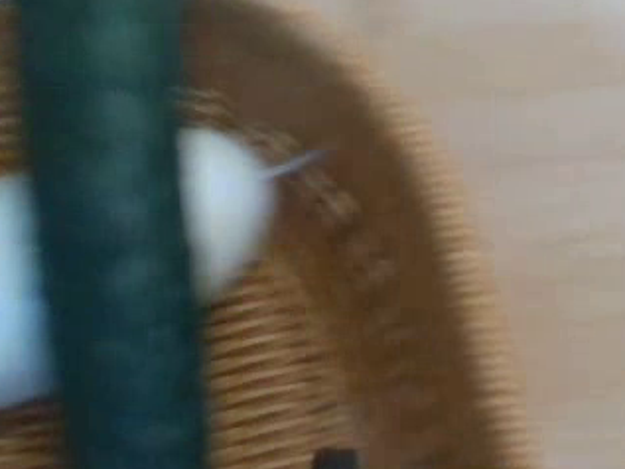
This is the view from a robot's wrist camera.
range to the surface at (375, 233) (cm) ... 30
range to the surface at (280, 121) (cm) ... 31
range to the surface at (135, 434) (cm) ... 26
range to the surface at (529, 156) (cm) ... 34
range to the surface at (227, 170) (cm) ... 31
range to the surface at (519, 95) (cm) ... 35
